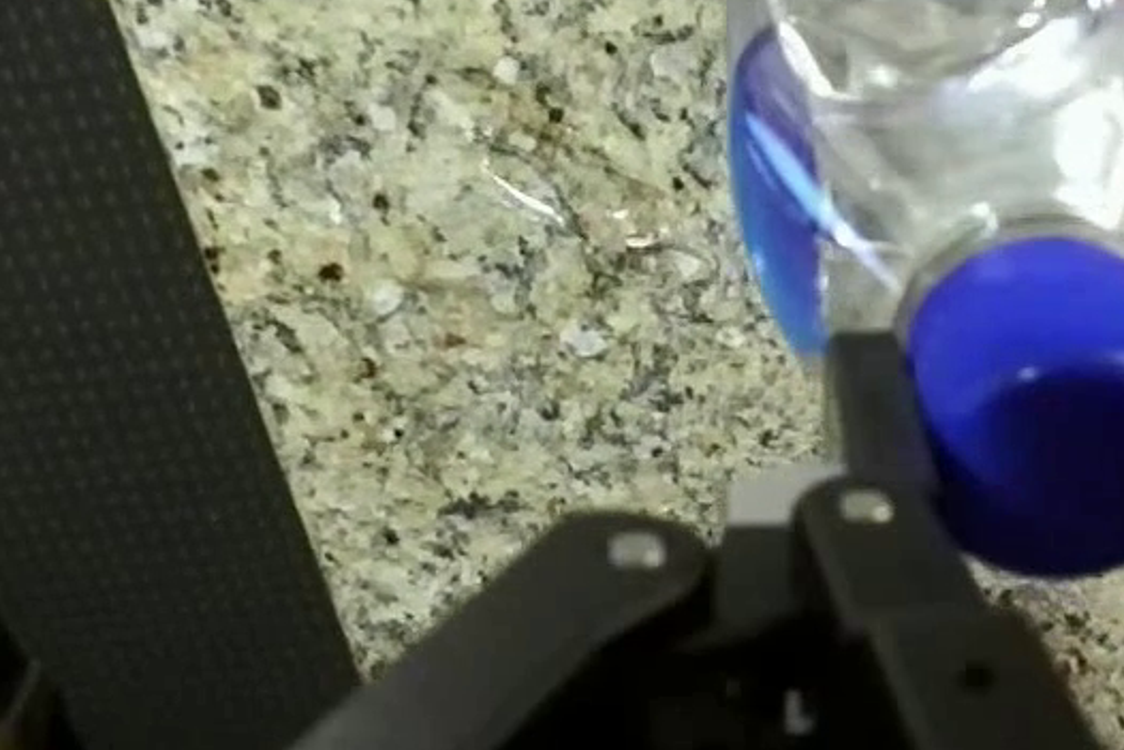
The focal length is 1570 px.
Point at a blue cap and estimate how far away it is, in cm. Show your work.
Location: (1060, 381)
Opposite edges: (1030, 239), (1103, 569)
Apparent size = √((1103 - 1030)² + (569 - 239)²) = 338 px
Real size ≈ 3.5 cm
Depth = focal length × real size / apparent size = 1570 × 3.5 / 338 = 16.3 cm
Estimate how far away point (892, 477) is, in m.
0.137
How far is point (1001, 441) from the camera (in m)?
0.153
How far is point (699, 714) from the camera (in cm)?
11.9
